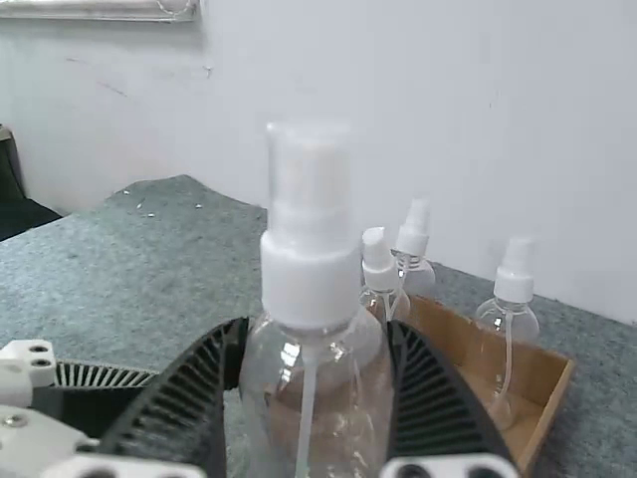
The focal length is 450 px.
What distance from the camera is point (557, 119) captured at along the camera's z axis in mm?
384

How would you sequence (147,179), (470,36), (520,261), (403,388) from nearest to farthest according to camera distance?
1. (403,388)
2. (520,261)
3. (470,36)
4. (147,179)

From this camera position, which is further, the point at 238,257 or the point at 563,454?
the point at 238,257

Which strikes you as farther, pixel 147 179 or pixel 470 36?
pixel 147 179

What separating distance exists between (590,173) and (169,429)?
0.406 m

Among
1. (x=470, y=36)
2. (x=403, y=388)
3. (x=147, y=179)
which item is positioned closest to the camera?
(x=403, y=388)

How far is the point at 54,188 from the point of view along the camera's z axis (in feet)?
3.043

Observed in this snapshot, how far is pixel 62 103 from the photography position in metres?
0.774

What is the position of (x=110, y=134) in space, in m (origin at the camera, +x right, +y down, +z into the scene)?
(-0.358, -0.173, 0.744)

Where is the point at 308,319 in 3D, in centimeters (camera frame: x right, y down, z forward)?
(-0.5, 1.9, 10.6)

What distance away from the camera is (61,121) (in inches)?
31.69

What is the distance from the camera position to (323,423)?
0.368 feet

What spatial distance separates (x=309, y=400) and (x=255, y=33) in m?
0.485

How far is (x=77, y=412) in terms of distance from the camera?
15.8 cm

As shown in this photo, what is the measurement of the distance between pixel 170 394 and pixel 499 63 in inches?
15.48

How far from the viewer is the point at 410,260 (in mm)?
336

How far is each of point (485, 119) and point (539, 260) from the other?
148mm

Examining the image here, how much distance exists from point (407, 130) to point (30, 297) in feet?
1.403

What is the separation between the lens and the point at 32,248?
54.8 centimetres

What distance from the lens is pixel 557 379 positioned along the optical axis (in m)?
0.319

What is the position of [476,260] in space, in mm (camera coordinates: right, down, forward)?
(159, 22, 482)

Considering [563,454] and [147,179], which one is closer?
[563,454]

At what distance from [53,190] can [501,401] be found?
37.11 inches
